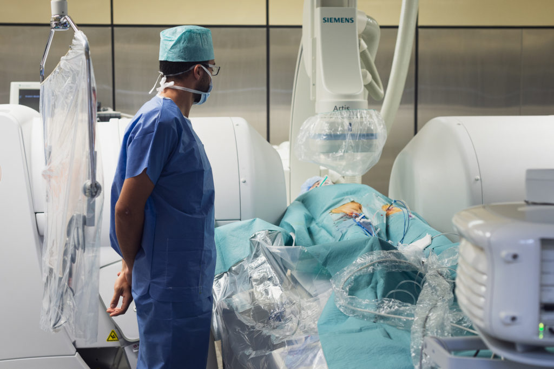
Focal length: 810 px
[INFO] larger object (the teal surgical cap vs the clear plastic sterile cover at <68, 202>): the clear plastic sterile cover
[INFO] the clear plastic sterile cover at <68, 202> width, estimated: 0.18 meters
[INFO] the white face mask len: 0.21 meters
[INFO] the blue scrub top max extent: 0.70 meters
